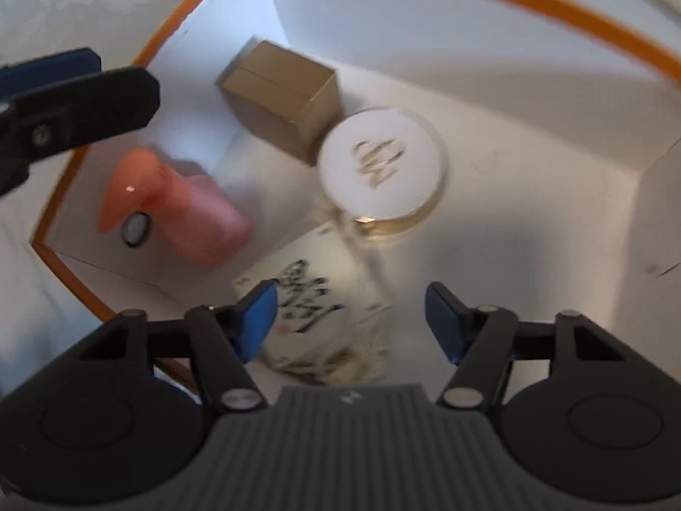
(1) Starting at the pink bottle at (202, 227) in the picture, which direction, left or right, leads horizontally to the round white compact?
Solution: right
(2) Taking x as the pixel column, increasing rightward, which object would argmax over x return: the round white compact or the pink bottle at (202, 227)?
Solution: the round white compact
